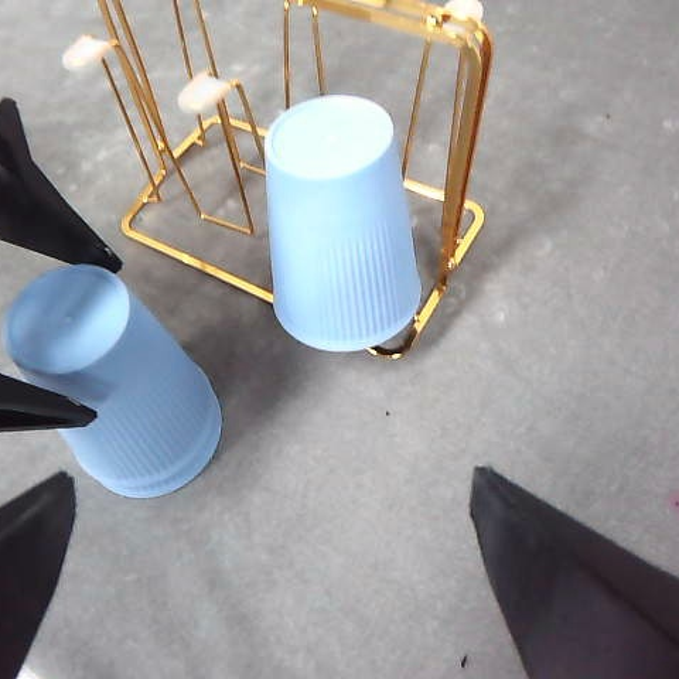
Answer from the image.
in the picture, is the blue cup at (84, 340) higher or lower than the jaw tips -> higher
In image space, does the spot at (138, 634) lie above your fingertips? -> no
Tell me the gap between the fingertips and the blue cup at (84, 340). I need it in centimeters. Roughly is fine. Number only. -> 17
